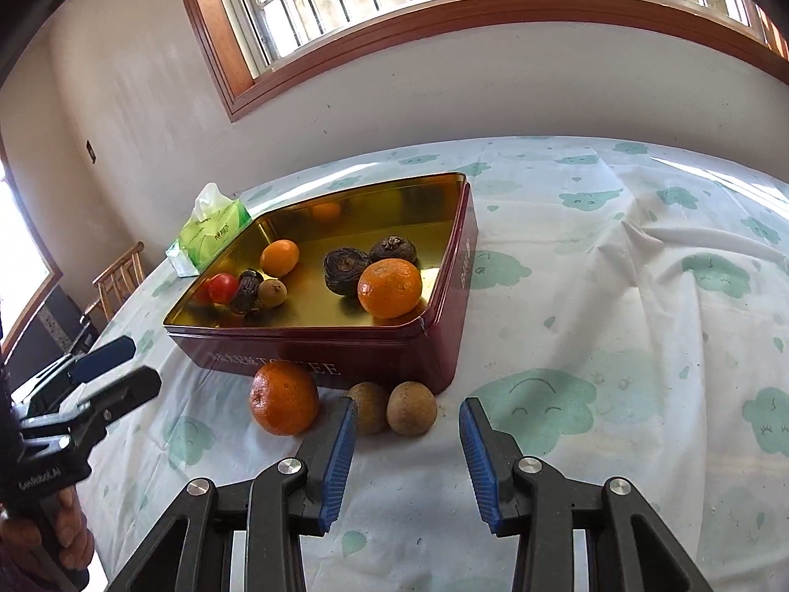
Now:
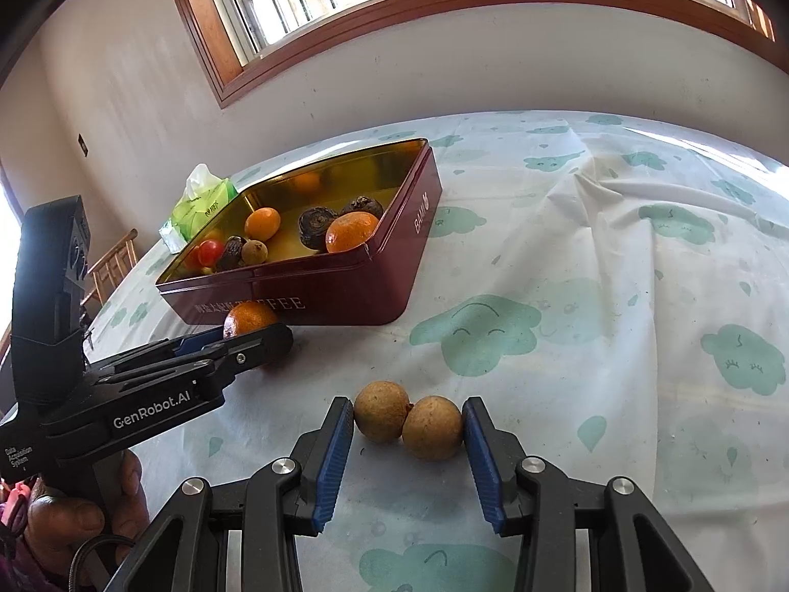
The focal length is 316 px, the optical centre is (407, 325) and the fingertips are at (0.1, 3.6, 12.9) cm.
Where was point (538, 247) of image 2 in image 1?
[591, 311]
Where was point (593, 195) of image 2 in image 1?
[638, 244]
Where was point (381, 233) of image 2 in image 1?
[434, 302]
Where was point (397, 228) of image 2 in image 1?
[448, 290]
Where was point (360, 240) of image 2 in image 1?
[405, 300]
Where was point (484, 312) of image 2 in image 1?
[542, 389]
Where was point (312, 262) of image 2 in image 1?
[354, 332]
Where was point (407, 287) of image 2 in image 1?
[454, 352]
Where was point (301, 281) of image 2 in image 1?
[340, 349]
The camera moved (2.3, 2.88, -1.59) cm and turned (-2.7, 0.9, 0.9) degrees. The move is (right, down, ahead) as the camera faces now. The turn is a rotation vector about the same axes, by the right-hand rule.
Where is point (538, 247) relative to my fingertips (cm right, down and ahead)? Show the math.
Same point in image 1: (591, 311)
Lens distortion: too large to triangulate
Estimated depth ≈ 17.4 cm
Right of the camera ≈ 7.8 cm
Down from the camera ≈ -4.7 cm
Offset = (right, down, depth) − fingertips = (7.8, -4.7, 17.4) − (0.1, 3.6, 12.9) = (7.7, -8.3, 4.5) cm
Between the fingers? no
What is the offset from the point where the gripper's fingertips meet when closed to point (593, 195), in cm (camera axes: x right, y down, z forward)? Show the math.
Same point in image 1: (638, 244)
Lens distortion: too large to triangulate
Estimated depth ≈ 19.3 cm
Right of the camera ≈ 14.0 cm
Down from the camera ≈ -9.8 cm
Offset = (right, down, depth) − fingertips = (14.0, -9.8, 19.3) − (0.1, 3.6, 12.9) = (13.9, -13.4, 6.4) cm
Between the fingers? no
